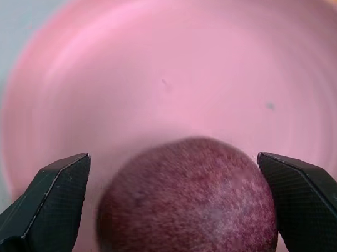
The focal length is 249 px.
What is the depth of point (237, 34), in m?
0.147
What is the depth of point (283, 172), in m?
0.083
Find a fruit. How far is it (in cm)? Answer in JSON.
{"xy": [190, 214], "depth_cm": 6.7}
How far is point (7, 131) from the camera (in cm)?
12.4
